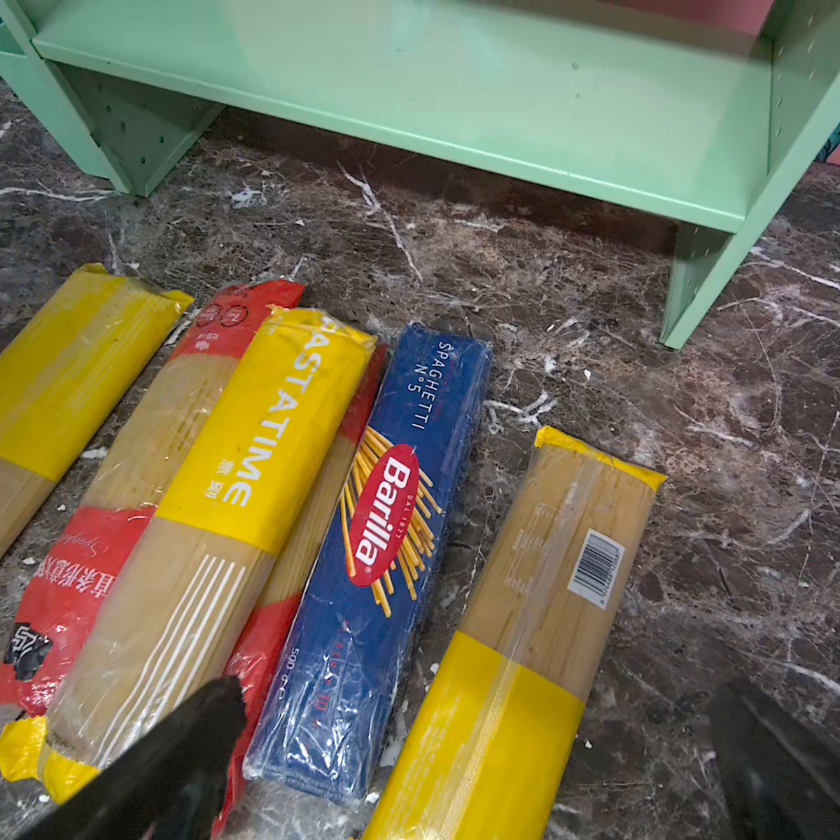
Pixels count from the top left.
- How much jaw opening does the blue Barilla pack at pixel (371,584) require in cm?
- About 6.6 centimeters.
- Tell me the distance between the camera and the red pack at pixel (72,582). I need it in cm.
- About 25.5 centimeters.
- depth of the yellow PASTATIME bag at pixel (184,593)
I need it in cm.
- About 23.2 centimeters.
